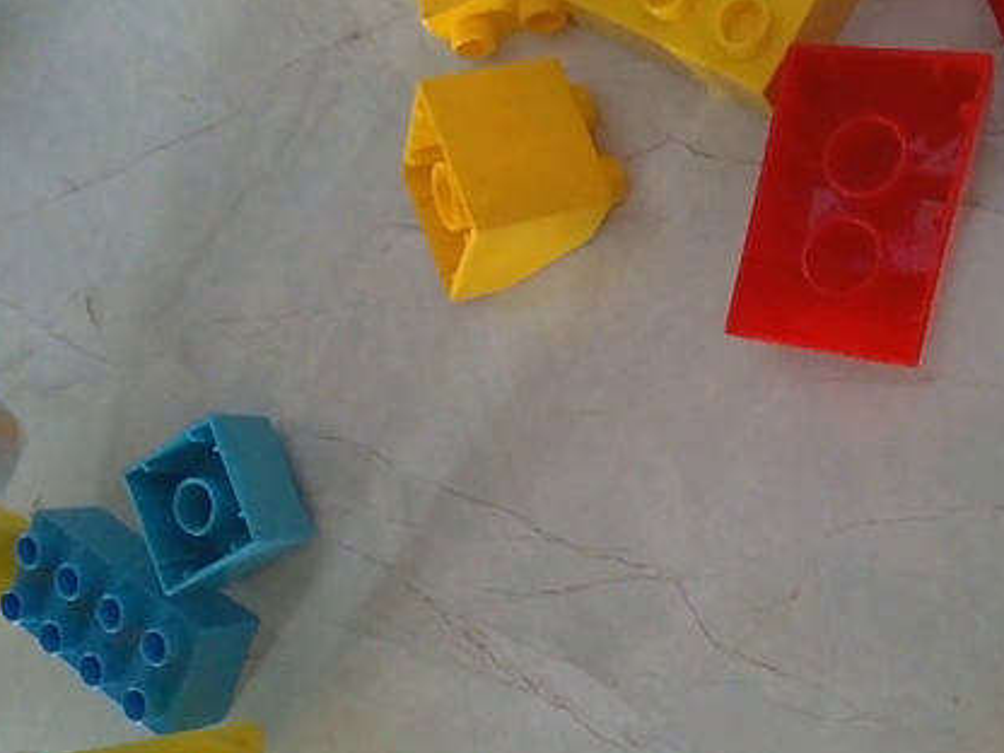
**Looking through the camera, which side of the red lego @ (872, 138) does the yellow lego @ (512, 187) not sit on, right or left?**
Right

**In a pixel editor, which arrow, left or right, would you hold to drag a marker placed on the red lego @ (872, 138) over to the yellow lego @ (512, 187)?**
Left

